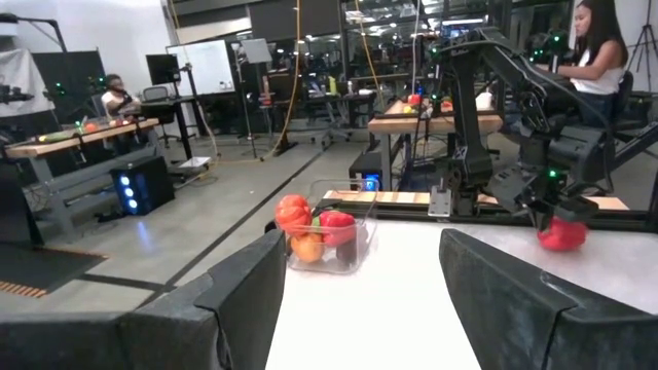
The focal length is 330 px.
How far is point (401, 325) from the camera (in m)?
0.510
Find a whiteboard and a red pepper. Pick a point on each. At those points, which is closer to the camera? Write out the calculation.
Whiteboard: pixel (204, 54), depth ≈ 447.9 cm
Red pepper: pixel (334, 219), depth ≈ 68.1 cm
Compare the depths: 68.1 < 447.9
Closer: red pepper
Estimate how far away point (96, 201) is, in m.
3.127
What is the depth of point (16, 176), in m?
2.664
